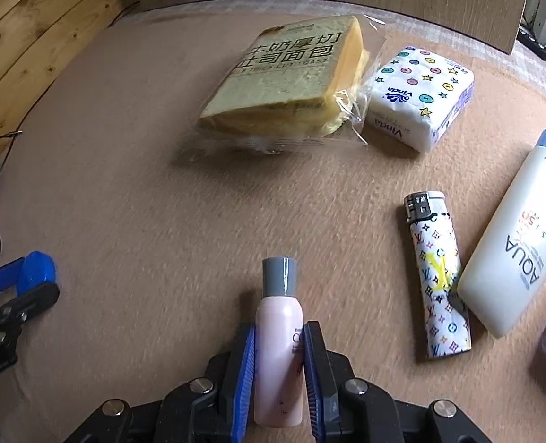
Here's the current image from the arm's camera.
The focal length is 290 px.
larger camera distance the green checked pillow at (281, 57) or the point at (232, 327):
Not in frame
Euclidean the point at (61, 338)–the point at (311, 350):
0.186m
